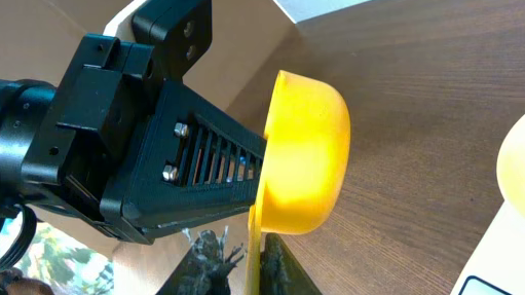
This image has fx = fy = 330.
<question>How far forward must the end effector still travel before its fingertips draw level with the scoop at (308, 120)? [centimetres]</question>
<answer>3 cm.</answer>
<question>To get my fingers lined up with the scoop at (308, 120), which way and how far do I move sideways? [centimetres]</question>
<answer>For the scoop at (308, 120): 2 cm right.</answer>
